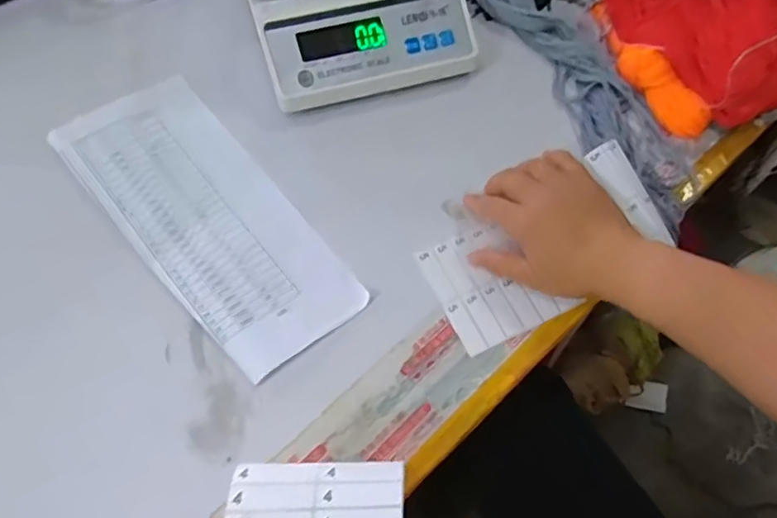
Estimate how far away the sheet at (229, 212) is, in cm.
49.4
